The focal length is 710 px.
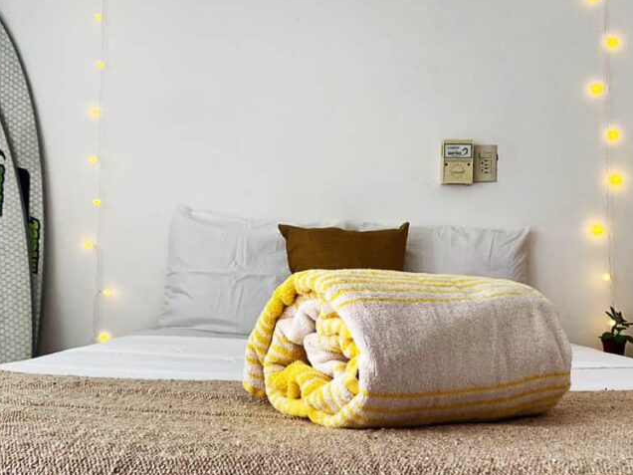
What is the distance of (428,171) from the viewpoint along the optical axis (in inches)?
96.1

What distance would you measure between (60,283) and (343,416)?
6.41ft

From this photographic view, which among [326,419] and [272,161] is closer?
[326,419]

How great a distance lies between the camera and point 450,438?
0.71 m

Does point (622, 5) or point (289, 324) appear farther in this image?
point (622, 5)

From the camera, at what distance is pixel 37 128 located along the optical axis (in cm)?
246

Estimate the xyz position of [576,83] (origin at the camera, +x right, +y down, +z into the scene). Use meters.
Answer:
(0.88, -0.52, 2.44)

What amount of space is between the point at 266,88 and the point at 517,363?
5.97 ft

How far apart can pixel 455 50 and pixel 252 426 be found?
1987 mm

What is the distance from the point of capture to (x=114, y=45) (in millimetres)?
2494

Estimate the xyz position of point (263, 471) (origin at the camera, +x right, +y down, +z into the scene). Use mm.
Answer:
(-45, 196, 594)

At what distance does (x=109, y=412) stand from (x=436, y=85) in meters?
1.91

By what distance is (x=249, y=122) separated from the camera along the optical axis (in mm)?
2462

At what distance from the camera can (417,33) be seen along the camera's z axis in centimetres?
248

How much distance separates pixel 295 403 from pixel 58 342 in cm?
186

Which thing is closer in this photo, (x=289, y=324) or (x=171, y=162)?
(x=289, y=324)

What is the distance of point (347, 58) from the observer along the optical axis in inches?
97.5

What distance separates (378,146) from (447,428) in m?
1.76

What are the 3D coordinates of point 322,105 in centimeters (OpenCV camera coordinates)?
(2, -46, 247)

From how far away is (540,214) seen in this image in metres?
2.42

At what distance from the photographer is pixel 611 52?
2448mm
